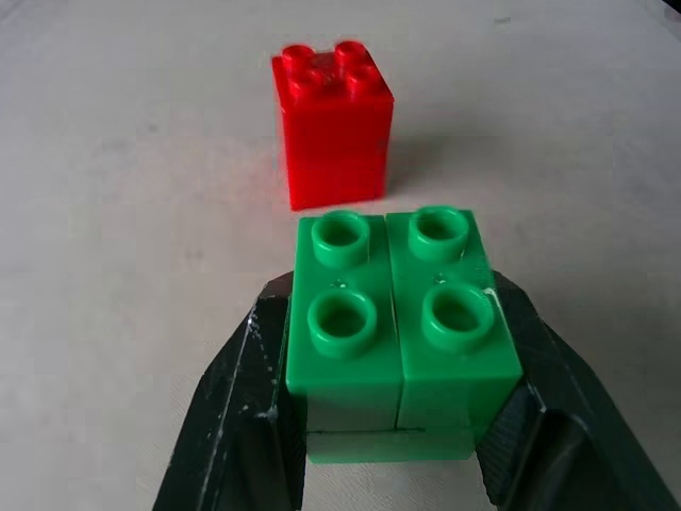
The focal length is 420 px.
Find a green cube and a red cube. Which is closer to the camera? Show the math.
Green cube: pixel (398, 330), depth ≈ 6.5 cm
Red cube: pixel (333, 124), depth ≈ 12.0 cm
Comparison: 6.5 < 12.0
Answer: green cube
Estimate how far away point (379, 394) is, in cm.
6.2
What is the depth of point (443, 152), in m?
0.162
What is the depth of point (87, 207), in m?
0.147
